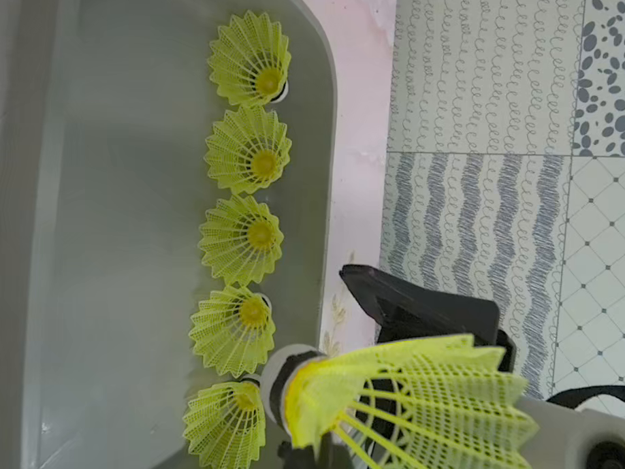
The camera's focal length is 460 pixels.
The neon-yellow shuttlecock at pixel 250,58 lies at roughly 34 cm from the camera.
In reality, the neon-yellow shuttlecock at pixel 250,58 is 6 cm wide.
